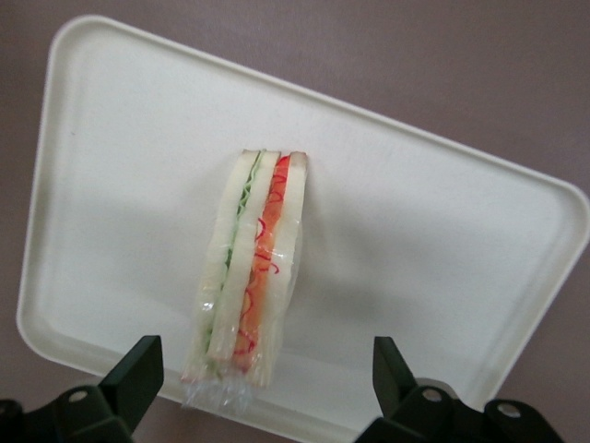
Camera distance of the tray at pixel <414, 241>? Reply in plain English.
It's roughly 25.9 cm from the lens.

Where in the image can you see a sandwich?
<251, 269>

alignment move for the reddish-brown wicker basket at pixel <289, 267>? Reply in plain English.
I can't see the reddish-brown wicker basket here.

